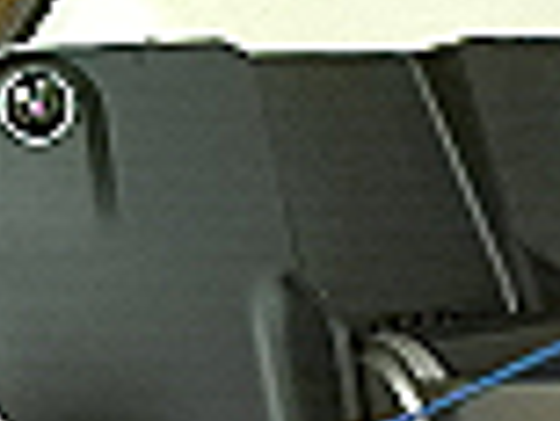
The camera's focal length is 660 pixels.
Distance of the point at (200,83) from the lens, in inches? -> ~18.7 in
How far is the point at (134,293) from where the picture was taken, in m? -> ~0.410 m
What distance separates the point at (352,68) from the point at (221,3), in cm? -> ~33.2 cm
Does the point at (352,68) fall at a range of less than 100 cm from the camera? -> yes
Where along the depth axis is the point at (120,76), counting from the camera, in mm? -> ~455 mm
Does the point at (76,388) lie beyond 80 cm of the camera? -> no
